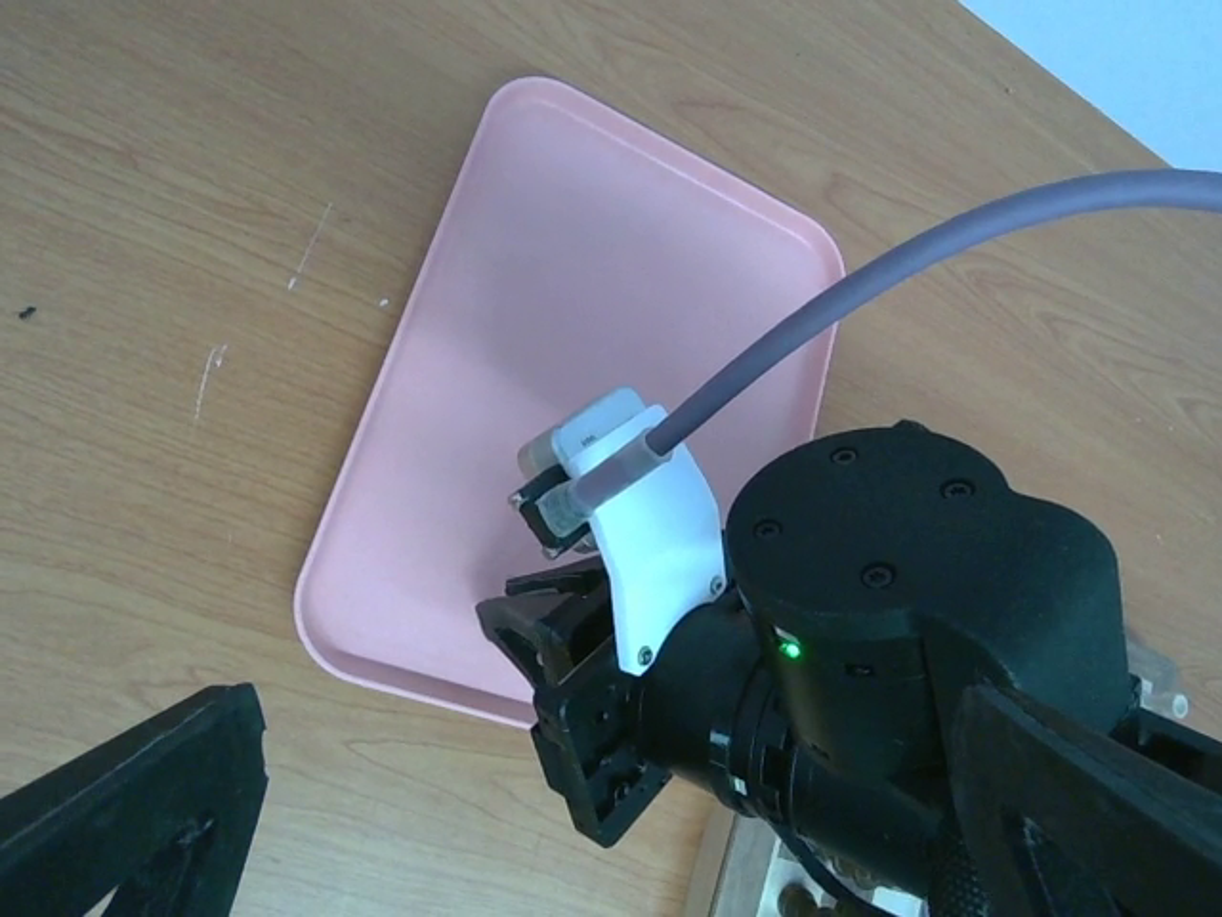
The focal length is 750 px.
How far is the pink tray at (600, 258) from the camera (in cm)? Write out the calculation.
Actual span ~ 31.2 cm
Edges: (388, 691), (685, 152)
Span in the image = sqrt((685 - 388)**2 + (691 - 152)**2) = 615 px
Depth = focal length * actual span / span in the image = 750 * 31.2 / 615 = 38.0 cm
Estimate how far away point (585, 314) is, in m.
0.38
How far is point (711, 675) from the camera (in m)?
0.22
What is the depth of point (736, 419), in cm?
40.2
